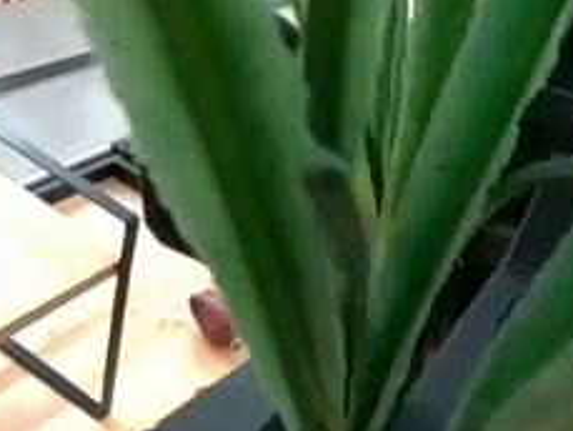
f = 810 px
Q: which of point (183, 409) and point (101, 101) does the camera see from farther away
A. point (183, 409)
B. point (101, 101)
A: B.
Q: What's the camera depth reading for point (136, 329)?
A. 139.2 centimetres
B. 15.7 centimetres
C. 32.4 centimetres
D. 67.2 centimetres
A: D.
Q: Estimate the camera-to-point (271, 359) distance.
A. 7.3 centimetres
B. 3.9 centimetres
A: A.
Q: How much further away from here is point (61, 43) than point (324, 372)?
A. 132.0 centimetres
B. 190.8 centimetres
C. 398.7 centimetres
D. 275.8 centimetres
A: D.
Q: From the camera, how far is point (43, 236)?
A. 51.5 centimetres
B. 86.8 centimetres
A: A.
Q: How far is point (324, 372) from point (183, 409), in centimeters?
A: 1.5 centimetres
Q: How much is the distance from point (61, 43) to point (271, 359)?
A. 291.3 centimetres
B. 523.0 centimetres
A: A.
